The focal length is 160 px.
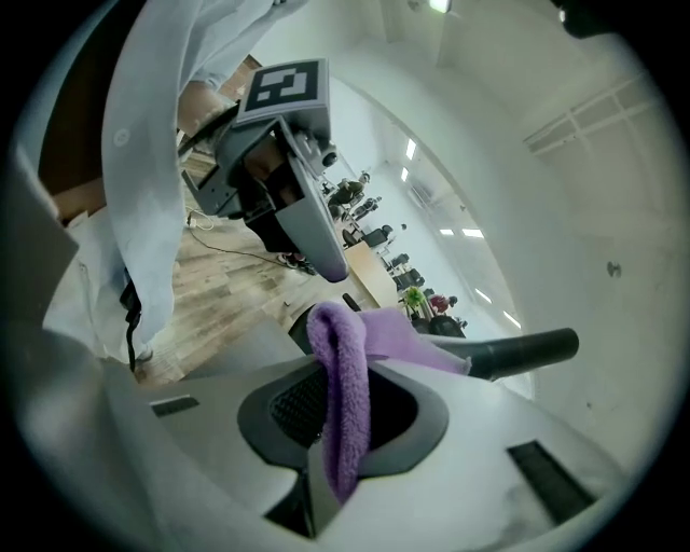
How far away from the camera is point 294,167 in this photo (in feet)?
0.32

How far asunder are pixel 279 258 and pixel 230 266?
643 millimetres

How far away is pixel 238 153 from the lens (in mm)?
85

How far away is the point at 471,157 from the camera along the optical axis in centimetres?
139.4

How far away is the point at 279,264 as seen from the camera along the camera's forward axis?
172.2cm

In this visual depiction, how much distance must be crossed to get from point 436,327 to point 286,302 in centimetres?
127.7

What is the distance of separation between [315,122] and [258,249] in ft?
5.68

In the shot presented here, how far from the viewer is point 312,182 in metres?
0.12

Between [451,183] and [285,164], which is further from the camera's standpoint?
[451,183]

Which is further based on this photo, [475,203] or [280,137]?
[475,203]

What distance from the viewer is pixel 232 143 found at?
0.08m

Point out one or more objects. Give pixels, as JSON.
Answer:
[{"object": "purple cloth", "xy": [343, 431]}]

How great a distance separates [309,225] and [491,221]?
92.82 inches

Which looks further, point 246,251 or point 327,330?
point 246,251

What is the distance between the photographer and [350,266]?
1.20m

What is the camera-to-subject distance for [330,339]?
87mm

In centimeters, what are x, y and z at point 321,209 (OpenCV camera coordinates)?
(-1.8, -4.6, 11.4)

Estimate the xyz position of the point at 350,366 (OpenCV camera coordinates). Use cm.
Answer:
(0.2, 4.7, 7.4)
